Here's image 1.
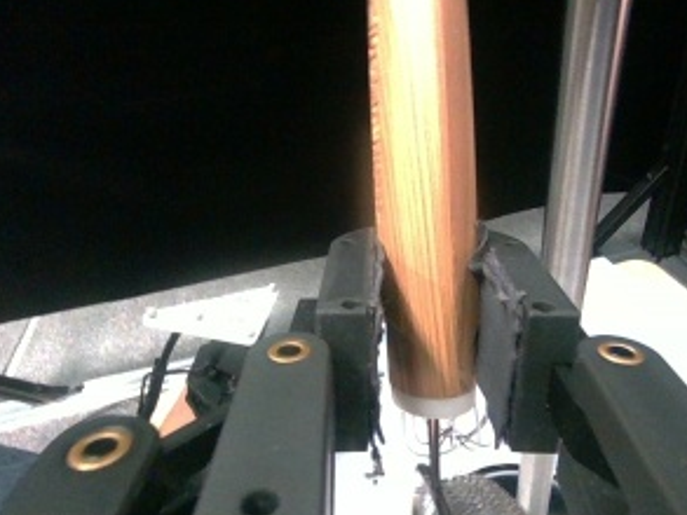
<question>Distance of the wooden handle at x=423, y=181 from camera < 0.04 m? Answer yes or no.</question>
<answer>no</answer>
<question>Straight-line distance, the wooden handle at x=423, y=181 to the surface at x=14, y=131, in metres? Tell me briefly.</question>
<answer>Best guess: 1.28 m.</answer>
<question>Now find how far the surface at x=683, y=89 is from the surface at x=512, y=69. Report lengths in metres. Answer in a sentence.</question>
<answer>They're about 0.44 m apart.</answer>
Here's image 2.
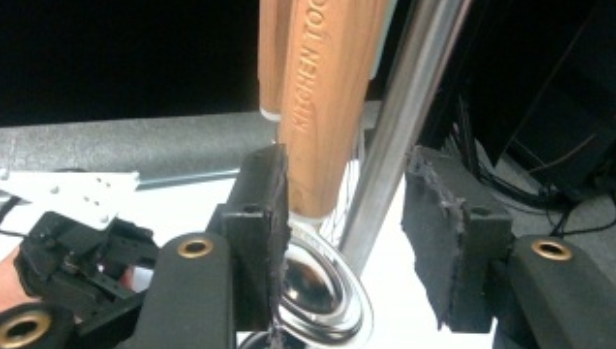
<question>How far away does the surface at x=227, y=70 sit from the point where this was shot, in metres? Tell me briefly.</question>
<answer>Roughly 1.35 m.</answer>
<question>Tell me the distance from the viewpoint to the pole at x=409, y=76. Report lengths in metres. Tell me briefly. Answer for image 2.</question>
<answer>Roughly 0.15 m from the viewpoint.</answer>
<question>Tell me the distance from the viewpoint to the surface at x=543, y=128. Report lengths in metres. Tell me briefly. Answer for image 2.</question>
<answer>About 1.50 m.</answer>
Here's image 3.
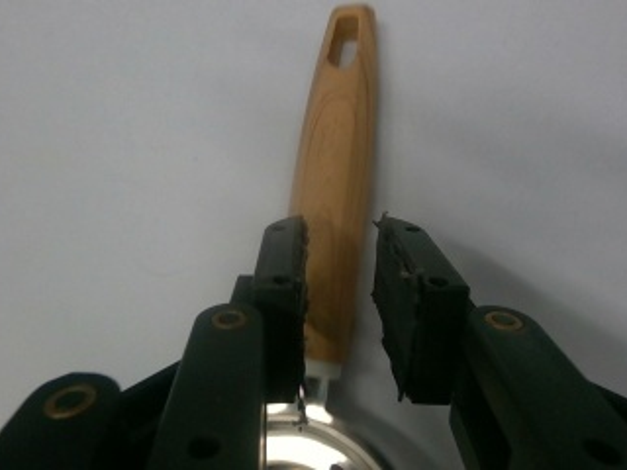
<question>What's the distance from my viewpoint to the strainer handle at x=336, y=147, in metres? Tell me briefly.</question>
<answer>About 0.14 m from the camera.</answer>
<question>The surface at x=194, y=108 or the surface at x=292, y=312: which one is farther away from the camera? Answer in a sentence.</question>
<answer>The surface at x=194, y=108 sits farther back.</answer>
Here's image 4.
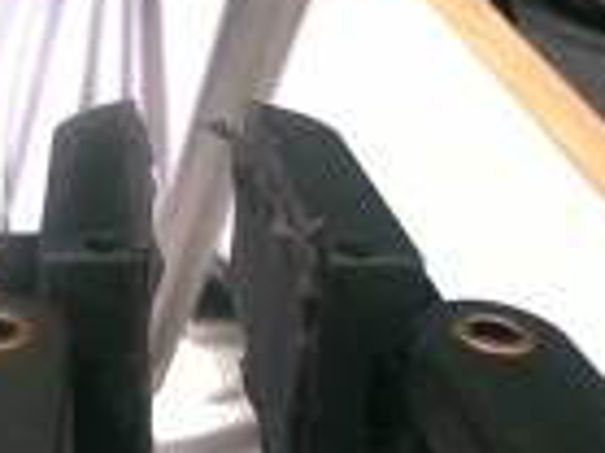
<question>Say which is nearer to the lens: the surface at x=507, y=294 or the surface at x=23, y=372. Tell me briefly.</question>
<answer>Should be the surface at x=23, y=372.</answer>
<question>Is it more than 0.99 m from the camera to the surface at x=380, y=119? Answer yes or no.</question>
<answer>no</answer>
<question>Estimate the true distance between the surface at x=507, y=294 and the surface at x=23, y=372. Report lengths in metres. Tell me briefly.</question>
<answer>About 0.39 m, straight-line.</answer>
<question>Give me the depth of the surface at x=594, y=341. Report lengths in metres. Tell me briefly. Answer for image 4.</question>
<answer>0.43 m or so.</answer>
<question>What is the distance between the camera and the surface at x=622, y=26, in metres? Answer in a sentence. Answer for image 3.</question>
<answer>The camera is 0.14 m from the surface at x=622, y=26.</answer>
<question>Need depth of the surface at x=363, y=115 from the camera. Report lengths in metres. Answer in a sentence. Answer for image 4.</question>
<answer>It's about 0.48 m away.</answer>
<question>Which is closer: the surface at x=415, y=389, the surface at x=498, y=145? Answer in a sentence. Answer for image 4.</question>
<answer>The surface at x=415, y=389 is the nearer one.</answer>
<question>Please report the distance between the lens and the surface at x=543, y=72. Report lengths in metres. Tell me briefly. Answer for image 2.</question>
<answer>1.22 m.</answer>
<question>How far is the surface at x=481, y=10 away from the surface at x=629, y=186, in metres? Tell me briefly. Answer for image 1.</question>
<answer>Close to 0.76 m.</answer>
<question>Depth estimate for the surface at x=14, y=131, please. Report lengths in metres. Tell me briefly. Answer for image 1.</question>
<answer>Looks like 1.13 m.</answer>
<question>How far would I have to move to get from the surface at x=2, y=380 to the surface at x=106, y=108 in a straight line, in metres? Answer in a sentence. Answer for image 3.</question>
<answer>My estimate is 0.11 m.</answer>
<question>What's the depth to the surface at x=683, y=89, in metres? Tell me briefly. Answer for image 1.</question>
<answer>About 1.21 m.</answer>
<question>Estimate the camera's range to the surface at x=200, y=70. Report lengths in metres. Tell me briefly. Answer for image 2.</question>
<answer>Approximately 1.31 m.</answer>
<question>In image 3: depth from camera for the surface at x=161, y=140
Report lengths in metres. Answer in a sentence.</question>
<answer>The depth is 0.16 m.</answer>
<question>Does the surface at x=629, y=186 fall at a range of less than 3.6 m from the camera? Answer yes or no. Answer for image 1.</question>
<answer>yes</answer>
